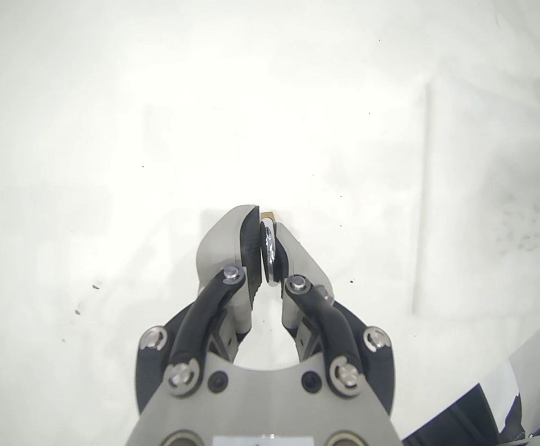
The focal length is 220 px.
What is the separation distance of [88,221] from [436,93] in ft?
0.958

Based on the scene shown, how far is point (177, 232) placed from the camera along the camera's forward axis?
0.159 meters

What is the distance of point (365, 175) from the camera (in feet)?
0.574

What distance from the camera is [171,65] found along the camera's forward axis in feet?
0.515

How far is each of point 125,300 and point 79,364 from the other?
6.3 cm

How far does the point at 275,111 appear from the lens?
166mm

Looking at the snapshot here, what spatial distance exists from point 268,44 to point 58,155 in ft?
0.566

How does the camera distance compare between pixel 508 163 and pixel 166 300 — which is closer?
pixel 166 300

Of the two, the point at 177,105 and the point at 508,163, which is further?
the point at 508,163

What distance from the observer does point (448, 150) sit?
183mm

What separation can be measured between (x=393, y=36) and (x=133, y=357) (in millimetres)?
327

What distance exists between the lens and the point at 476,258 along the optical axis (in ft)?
0.615

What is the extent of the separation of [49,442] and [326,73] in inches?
14.72

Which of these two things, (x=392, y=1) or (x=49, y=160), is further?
(x=392, y=1)

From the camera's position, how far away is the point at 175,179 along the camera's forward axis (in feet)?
0.520

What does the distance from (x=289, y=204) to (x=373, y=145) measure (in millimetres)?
82

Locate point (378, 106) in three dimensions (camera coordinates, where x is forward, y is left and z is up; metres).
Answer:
(0.175, -0.087, 0.093)

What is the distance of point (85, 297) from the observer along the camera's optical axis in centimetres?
15.2

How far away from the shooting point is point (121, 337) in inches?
6.14

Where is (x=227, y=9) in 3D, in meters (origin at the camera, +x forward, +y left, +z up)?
(0.161, 0.032, 0.160)

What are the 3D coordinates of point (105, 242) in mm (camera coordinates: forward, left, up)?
(154, 117, -14)
